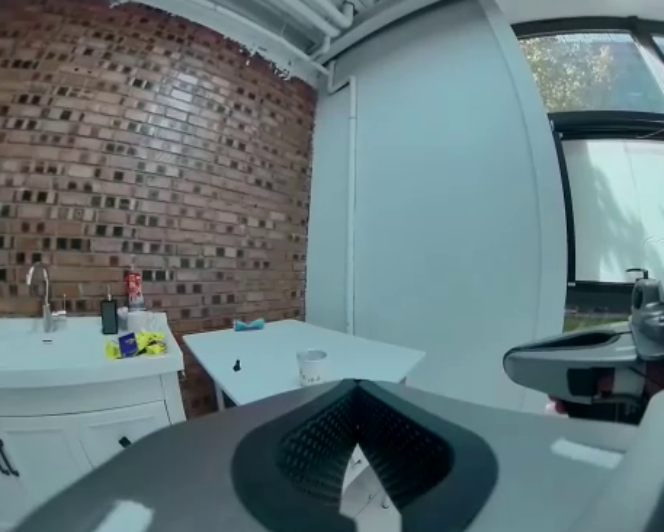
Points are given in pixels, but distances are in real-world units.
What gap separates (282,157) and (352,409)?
58.33 inches

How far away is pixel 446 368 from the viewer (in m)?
0.816

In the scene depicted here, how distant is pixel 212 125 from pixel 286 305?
1.116 m

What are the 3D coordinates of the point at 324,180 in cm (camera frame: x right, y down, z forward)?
(-5.3, -55.5, 138.5)

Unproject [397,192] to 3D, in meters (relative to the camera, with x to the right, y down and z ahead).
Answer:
(0.316, -0.364, 1.017)

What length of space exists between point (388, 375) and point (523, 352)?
0.496 metres

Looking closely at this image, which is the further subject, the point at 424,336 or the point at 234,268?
the point at 234,268

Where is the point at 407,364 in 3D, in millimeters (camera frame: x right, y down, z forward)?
(234, 310, 626)

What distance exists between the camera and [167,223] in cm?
88.7

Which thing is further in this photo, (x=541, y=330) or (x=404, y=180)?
(x=404, y=180)

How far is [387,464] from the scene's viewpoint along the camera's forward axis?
2.66 inches

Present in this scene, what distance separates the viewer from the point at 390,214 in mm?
1040

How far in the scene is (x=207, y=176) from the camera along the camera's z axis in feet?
3.299

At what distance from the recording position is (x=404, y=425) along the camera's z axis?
62mm

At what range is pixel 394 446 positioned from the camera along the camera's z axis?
0.065m

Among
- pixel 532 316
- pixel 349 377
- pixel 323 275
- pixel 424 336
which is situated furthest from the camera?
pixel 323 275

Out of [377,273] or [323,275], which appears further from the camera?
[323,275]

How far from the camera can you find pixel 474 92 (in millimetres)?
732

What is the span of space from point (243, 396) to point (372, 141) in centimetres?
127.7

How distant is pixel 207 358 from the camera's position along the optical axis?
2.061ft

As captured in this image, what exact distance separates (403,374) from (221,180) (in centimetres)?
119.2

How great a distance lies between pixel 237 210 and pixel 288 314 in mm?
691

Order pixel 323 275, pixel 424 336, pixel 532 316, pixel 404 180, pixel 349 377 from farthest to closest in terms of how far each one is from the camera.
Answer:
pixel 323 275, pixel 404 180, pixel 424 336, pixel 532 316, pixel 349 377
